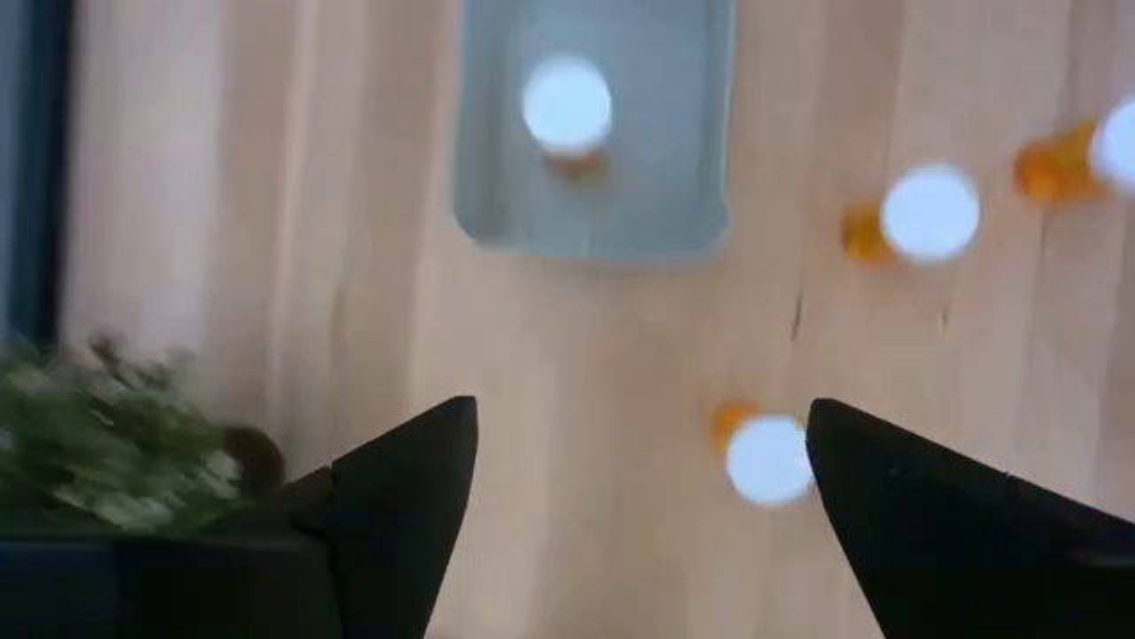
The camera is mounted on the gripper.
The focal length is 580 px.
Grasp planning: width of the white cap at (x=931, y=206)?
4.9 cm
